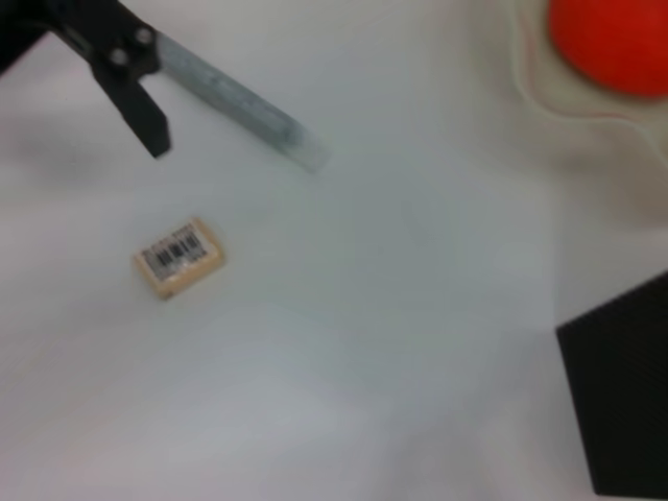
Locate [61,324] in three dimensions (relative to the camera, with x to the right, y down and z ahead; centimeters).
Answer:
(-11.6, 3.0, 26.3)

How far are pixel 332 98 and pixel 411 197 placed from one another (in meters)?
0.063

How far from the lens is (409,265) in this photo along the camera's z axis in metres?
0.283

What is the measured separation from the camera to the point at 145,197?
284 mm

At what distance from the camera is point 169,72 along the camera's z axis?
0.988ft

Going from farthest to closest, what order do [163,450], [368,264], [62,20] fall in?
1. [368,264]
2. [163,450]
3. [62,20]

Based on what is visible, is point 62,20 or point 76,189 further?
point 76,189

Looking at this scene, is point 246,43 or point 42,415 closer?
point 42,415

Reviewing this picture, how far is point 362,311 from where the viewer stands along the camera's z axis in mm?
274

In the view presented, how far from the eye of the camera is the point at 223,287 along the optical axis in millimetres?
273

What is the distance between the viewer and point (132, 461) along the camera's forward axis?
0.248 meters

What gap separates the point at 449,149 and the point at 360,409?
12.9 centimetres

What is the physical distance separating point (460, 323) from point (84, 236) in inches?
6.61

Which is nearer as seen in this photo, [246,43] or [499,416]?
[499,416]

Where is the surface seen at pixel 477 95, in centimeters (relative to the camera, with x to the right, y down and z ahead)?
(6.7, -7.7, 31.3)

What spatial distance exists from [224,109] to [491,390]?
173 mm

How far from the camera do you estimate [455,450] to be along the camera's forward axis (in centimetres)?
25.9

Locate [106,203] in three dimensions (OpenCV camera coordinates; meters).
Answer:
(-0.104, -0.022, 0.282)

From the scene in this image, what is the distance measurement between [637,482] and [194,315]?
0.593 ft

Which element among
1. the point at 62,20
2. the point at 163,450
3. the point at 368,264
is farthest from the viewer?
the point at 368,264

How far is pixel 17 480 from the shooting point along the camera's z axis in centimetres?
24.3

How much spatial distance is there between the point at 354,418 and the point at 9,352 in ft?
0.466

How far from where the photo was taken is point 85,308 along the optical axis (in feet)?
0.873
